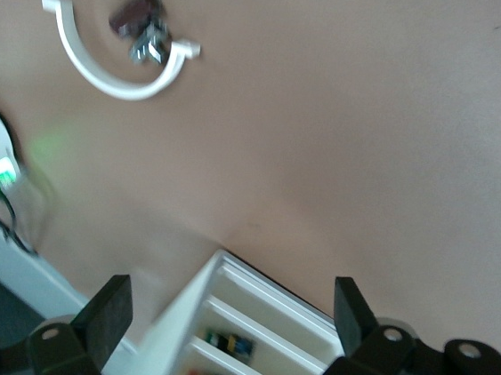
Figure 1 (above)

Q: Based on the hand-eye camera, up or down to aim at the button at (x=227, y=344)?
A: down
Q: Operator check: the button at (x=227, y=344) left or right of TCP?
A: left
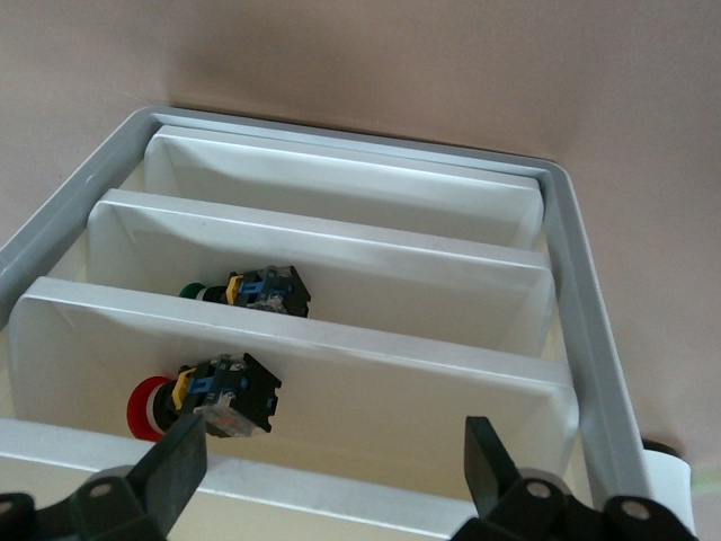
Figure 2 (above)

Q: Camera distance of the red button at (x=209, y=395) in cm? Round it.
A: 21
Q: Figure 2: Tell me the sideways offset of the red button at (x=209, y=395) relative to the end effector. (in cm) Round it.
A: left 7
